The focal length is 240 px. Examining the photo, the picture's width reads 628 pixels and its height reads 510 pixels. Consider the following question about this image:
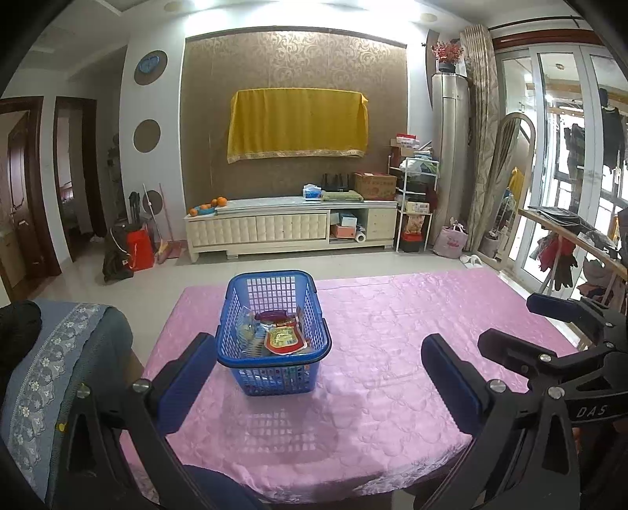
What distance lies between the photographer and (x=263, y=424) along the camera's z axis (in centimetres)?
31.3

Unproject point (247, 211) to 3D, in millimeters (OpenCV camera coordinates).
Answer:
(-490, -362, 1616)

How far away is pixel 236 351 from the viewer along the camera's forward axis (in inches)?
15.81

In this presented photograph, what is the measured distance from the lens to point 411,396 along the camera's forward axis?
1.172 ft

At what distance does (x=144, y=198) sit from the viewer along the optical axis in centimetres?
163.6

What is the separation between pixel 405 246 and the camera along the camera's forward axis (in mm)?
1905

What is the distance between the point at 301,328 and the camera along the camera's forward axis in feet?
1.517

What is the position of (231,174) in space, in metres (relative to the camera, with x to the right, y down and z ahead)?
(-0.703, -0.720, 1.790)

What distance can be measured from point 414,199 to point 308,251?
94.9 centimetres

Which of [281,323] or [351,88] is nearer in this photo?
[281,323]

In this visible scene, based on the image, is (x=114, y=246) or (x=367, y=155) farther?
(x=367, y=155)

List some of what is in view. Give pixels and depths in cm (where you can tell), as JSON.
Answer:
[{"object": "cream TV cabinet", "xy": [291, 227], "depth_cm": 173.7}, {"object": "pink tablecloth", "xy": [392, 352], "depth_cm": 46.1}, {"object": "blue plastic basket", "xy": [274, 377], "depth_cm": 32.9}, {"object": "grey lace-trimmed cover", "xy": [59, 352]}]

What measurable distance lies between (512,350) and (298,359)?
26.1 centimetres

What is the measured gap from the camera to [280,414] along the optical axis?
0.331 meters

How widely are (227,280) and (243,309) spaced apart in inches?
43.89

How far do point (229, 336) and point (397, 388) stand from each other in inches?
12.37

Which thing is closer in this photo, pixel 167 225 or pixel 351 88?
pixel 351 88

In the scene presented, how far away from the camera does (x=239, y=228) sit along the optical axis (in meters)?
1.664
